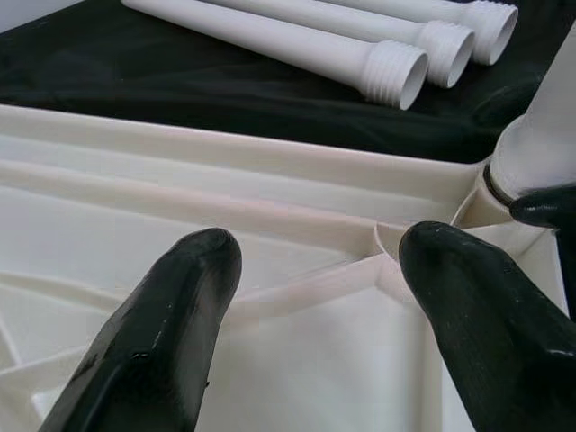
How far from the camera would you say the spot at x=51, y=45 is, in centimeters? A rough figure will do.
37 centimeters
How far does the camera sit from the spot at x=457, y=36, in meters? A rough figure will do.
0.25 meters
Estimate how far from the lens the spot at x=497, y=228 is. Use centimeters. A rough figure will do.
17 centimeters
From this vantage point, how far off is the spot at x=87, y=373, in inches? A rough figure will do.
2 inches
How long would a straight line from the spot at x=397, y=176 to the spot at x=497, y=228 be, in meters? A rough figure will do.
0.06 meters
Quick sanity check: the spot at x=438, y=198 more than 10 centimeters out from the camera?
yes
